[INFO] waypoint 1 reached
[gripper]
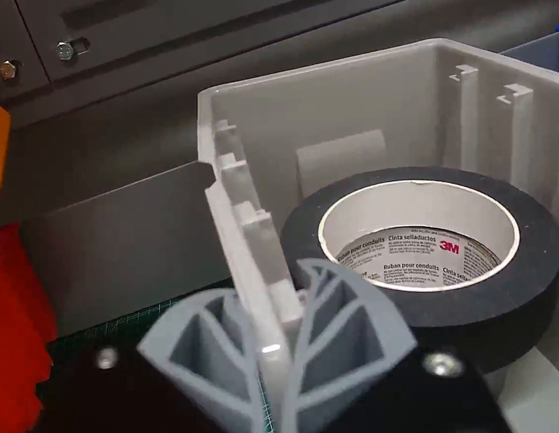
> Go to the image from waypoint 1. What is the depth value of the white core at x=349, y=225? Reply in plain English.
Estimated at 21.0 cm.
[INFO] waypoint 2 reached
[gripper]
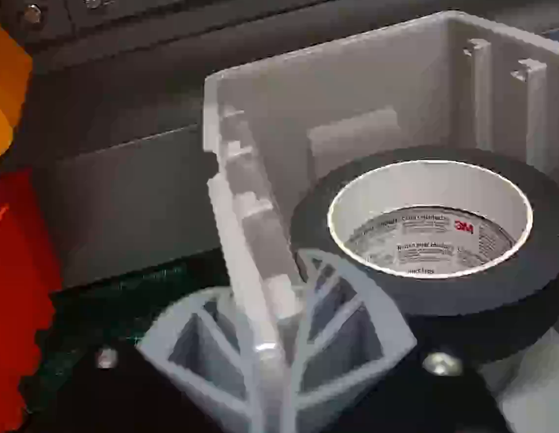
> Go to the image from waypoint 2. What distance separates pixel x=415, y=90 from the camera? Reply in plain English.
It's about 24.6 cm away.
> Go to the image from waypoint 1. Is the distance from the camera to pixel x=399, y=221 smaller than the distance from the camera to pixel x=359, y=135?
yes
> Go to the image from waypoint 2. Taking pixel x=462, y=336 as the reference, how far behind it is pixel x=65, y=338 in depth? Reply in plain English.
Looks like 22.5 cm.
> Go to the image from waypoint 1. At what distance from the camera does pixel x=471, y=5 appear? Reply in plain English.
Maybe 29.8 cm.
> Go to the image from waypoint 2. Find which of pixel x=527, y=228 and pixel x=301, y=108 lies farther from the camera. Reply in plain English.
I think pixel x=301, y=108.
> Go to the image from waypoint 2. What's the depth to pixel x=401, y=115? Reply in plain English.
25.3 cm or so.
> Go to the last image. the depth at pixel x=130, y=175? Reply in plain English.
Close to 26.7 cm.
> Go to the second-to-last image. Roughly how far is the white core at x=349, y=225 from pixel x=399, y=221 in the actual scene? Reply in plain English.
The distance is about 2.4 cm.
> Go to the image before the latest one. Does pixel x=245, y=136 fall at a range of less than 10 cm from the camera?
no
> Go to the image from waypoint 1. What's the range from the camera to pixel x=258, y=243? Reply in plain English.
Approximately 12.9 cm.
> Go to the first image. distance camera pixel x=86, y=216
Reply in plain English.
Approximately 26.6 cm.
